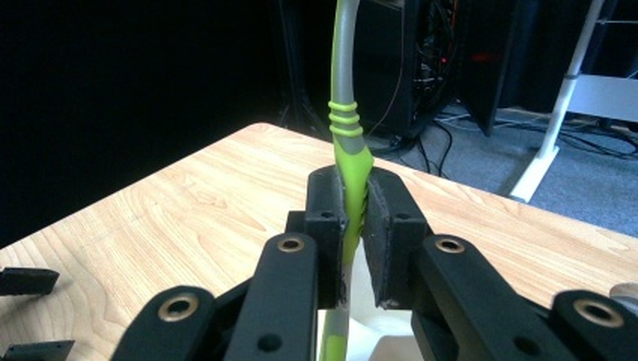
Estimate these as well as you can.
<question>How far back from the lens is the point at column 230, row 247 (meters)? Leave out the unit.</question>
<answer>0.349</answer>
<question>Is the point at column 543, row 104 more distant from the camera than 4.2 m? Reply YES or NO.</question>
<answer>NO</answer>
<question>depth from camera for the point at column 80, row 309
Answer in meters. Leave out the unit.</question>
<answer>0.300</answer>
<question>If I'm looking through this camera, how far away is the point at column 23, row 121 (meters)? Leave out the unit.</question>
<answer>0.744</answer>
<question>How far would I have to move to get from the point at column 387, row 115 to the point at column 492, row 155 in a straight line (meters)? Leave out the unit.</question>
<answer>0.533</answer>
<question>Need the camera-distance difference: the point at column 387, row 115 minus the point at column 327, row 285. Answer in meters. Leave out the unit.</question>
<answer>1.517</answer>
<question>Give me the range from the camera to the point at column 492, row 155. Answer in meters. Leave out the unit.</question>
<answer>1.547</answer>
